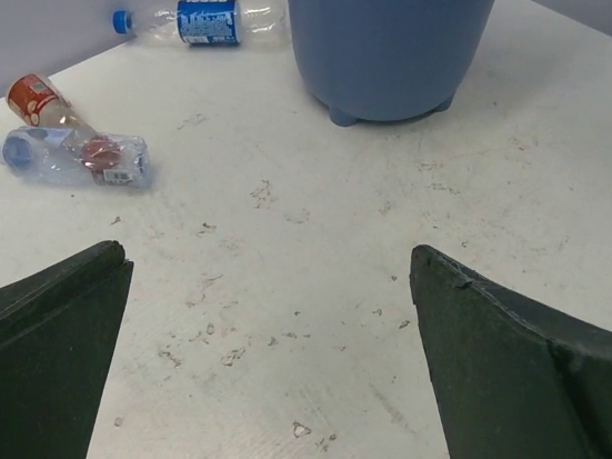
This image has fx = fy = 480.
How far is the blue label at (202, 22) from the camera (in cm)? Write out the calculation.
Actual span ≈ 7.4 cm
Opposite edges: (178, 22), (234, 22)
Apparent span = 234 − 178 = 56 px
Distance from the camera = focal length × actual span ÷ apparent span = 480 × 7.4 ÷ 56 = 63.4 cm
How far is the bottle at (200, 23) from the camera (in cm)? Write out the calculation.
Actual span ≈ 5.6 cm
Opposite edges: (200, 0), (200, 45)
Apparent span = 45 − 0 = 45 px
Distance from the camera = focal length × actual span ÷ apparent span = 480 × 5.6 ÷ 45 = 59.7 cm
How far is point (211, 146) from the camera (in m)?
0.550
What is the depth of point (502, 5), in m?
0.692
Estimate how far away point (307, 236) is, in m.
0.468
